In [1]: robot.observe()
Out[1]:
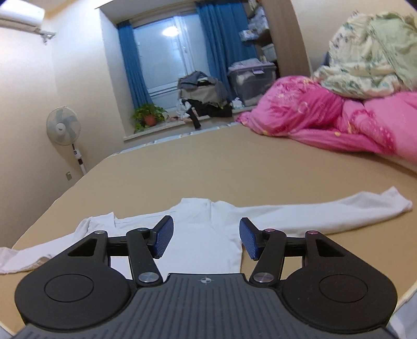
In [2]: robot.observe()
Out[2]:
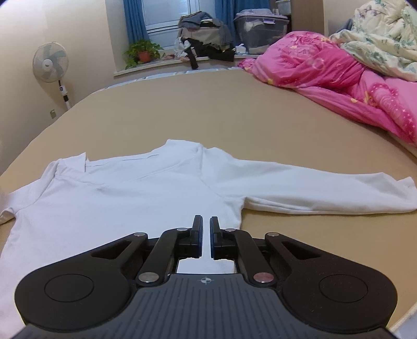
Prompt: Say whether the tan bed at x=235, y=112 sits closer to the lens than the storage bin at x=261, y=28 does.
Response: yes

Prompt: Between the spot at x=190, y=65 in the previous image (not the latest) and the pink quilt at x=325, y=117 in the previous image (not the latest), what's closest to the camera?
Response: pink quilt at x=325, y=117 in the previous image (not the latest)

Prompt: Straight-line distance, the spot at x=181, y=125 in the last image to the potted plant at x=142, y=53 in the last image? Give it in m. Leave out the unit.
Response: 1.98

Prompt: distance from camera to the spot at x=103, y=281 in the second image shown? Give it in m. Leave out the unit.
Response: 0.05

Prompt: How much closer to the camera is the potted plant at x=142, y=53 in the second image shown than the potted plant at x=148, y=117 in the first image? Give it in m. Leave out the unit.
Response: 0.47

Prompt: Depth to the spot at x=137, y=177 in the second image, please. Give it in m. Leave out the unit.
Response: 0.37

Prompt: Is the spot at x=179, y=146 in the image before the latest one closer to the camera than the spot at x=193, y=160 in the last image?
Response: no

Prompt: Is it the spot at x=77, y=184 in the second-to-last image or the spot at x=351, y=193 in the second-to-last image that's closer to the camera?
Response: spot at x=351, y=193 in the second-to-last image

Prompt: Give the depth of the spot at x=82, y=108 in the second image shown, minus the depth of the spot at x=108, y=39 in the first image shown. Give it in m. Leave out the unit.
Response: -0.87

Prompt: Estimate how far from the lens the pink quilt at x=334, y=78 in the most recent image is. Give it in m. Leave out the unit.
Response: 0.64

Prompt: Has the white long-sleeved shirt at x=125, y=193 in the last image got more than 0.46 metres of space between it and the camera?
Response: no

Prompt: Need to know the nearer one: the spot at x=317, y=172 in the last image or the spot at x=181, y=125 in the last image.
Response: spot at x=317, y=172 in the last image

